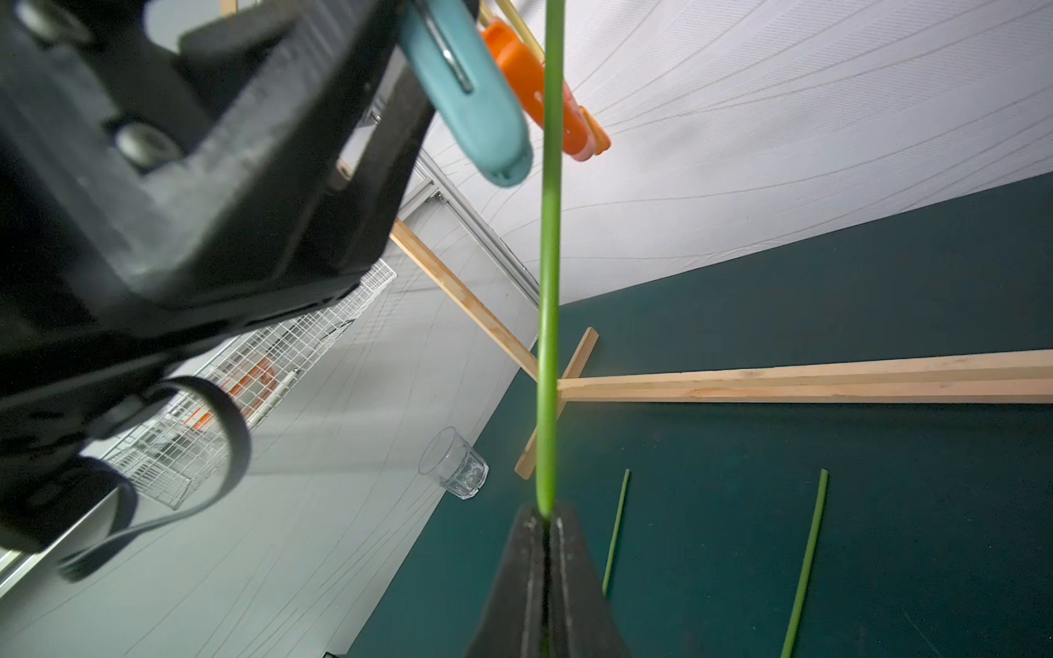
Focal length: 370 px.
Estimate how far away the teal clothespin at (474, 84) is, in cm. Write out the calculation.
True size ≈ 1.4 cm
Edges: (435, 106), (499, 71)
Apparent size = √((499 − 435)² + (106 − 71)²) = 73 px
Distance from the camera = focal length × true size ÷ apparent size = 370 × 1.4 ÷ 73 = 7.1 cm
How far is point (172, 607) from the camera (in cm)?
51.8
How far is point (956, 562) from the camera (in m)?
0.228
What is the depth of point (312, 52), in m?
0.063
